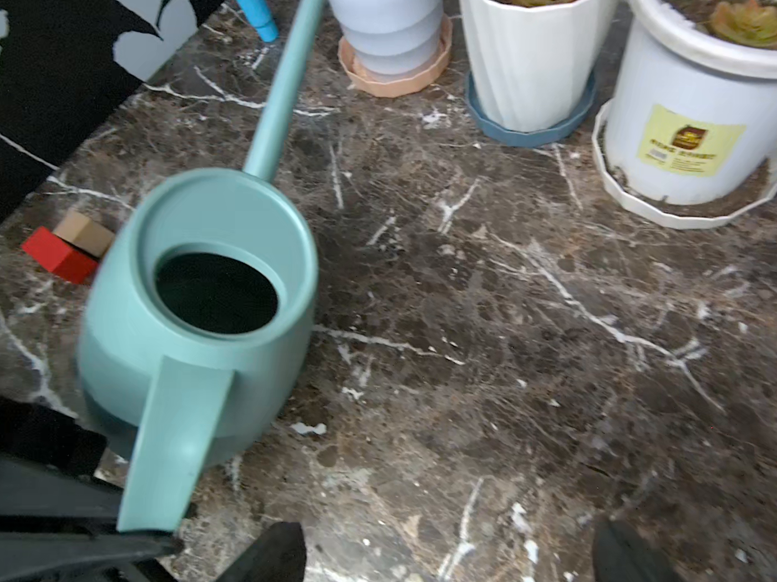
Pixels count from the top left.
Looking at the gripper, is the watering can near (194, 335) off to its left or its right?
left
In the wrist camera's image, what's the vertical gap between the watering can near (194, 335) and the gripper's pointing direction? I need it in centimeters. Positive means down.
-2.1
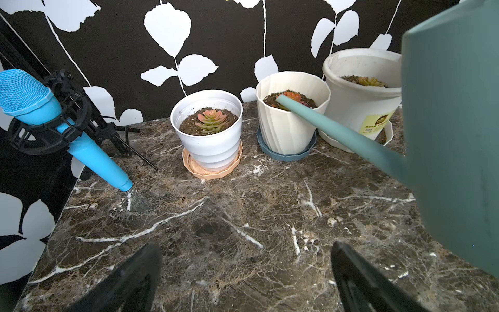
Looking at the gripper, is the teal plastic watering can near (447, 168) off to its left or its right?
right
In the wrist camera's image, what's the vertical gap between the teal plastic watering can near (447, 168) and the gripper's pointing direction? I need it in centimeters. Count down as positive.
-2.6
